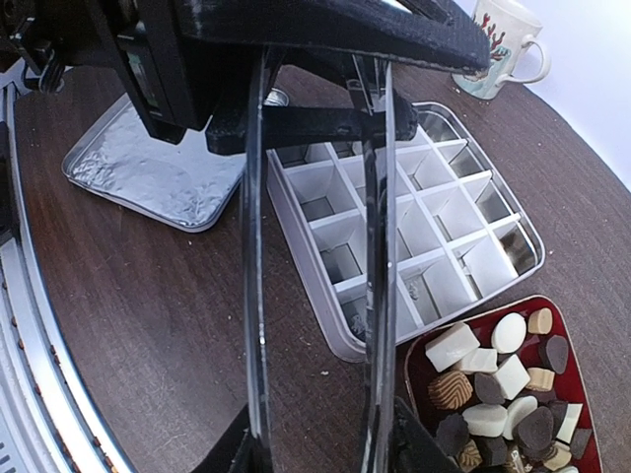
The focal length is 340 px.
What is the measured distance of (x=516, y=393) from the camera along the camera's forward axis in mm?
206

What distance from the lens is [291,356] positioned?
22.4 cm

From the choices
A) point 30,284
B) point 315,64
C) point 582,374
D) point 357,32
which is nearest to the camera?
point 357,32

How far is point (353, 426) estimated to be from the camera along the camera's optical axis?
20.4cm

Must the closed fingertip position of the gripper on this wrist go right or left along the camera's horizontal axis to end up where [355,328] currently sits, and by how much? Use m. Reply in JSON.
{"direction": "right", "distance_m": 0.024}

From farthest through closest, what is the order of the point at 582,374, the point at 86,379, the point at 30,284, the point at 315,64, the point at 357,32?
1. the point at 582,374
2. the point at 30,284
3. the point at 86,379
4. the point at 315,64
5. the point at 357,32

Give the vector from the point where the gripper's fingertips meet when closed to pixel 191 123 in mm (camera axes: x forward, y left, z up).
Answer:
(4, 42, 89)

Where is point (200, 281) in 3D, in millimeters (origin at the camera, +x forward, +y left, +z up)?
(241, 90, -36)

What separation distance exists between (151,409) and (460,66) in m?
0.253

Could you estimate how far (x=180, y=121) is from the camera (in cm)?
9.6

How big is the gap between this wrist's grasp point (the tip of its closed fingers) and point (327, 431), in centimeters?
13.5

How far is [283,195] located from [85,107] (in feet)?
0.968

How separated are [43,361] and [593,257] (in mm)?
560

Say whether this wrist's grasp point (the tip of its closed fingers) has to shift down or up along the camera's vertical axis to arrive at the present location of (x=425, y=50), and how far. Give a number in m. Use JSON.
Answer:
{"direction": "up", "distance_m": 0.098}

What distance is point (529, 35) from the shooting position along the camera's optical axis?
30.2 centimetres

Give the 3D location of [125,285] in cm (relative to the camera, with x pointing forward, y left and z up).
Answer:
(22.9, 15.2, -4.0)

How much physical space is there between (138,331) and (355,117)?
211mm

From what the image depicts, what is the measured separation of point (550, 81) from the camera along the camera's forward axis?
0.446 meters

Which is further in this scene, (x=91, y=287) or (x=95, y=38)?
(x=91, y=287)

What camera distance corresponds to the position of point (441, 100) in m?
0.393

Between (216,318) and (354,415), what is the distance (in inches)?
4.71

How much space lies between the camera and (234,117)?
0.352 ft

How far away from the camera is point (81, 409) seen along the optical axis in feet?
0.582

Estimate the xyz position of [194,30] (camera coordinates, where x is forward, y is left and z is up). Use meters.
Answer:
(0.055, 0.025, 0.041)

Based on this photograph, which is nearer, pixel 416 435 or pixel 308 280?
pixel 416 435

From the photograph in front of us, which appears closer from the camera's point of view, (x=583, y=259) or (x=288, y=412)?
(x=288, y=412)

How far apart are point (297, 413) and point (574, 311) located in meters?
0.287
